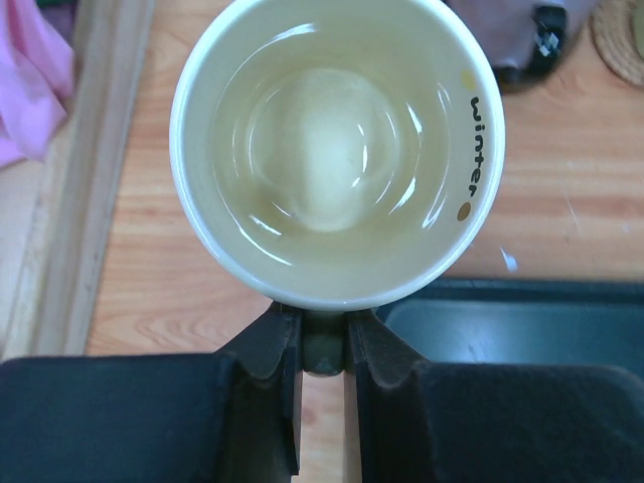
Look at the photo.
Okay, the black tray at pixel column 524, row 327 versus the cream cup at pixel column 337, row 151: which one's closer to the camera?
the cream cup
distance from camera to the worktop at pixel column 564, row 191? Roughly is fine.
268 millimeters
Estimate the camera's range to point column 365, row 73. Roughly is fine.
126 millimeters
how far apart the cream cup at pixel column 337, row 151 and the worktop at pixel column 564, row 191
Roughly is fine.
207 millimeters
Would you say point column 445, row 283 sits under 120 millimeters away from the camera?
no
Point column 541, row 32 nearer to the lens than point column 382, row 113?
no
